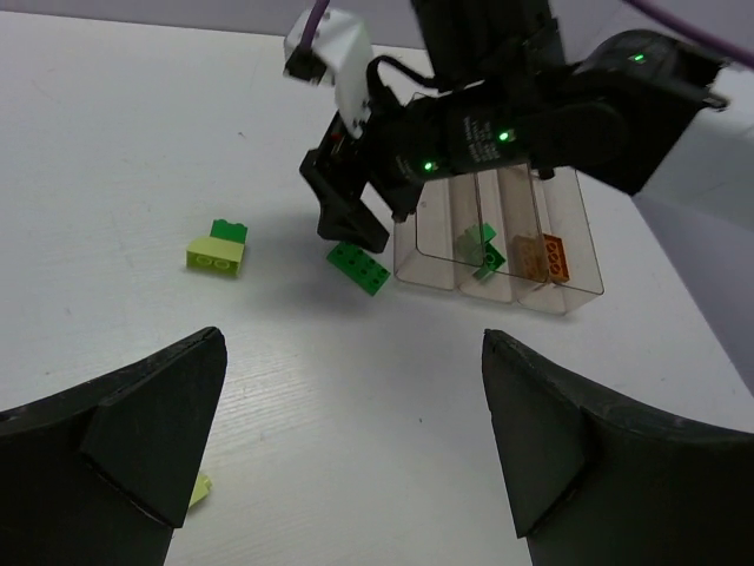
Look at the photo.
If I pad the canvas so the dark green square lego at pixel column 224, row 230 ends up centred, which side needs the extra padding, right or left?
left

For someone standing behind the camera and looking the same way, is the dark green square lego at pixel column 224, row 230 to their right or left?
left

